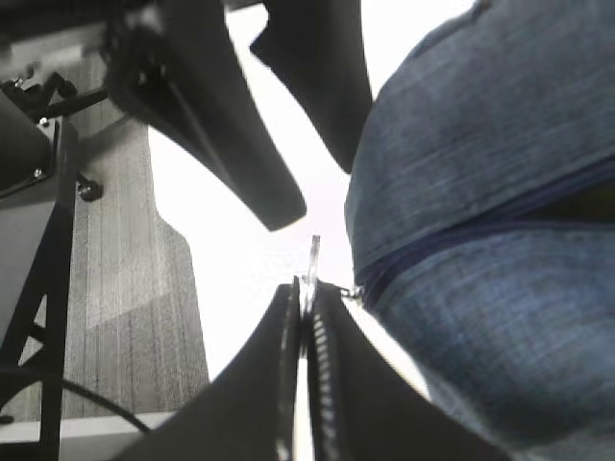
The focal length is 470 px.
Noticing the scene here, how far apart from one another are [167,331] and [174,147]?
110.5cm

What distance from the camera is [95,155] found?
198.9cm

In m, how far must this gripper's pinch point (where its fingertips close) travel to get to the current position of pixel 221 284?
0.224

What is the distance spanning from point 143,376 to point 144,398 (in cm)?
5.9

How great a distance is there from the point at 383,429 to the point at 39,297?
412 millimetres

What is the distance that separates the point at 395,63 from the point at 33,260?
1.127 feet

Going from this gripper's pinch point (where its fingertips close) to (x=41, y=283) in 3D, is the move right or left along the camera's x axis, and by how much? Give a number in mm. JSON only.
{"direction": "left", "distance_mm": 224}

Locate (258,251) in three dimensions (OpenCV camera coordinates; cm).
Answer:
(-3.7, 2.7, 34.0)

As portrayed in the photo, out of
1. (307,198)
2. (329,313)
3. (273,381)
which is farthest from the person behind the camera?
(307,198)

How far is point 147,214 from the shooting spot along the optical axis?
1685 mm

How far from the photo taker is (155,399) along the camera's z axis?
133.3 cm

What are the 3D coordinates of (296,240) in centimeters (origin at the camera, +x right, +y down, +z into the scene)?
(-0.9, 1.9, 33.3)

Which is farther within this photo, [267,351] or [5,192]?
[5,192]

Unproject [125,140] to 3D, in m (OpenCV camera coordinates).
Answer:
(-0.763, -0.300, 1.963)

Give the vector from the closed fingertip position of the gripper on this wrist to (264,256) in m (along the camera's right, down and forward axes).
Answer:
(-0.031, 0.006, 0.214)

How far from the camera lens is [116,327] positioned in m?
1.487

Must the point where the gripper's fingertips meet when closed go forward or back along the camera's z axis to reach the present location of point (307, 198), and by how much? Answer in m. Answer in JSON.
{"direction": "forward", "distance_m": 0.230}

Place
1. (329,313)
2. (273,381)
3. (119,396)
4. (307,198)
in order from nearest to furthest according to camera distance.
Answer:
(273,381)
(329,313)
(307,198)
(119,396)

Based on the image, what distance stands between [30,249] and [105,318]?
1237 mm

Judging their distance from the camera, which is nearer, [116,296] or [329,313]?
[329,313]

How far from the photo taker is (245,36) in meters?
0.494

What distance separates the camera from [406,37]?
1.352 feet

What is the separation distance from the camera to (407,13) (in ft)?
1.400

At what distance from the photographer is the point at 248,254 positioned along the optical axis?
0.341m

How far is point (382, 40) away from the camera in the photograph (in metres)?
0.419

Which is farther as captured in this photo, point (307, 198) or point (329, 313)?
point (307, 198)

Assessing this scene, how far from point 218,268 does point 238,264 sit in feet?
0.054
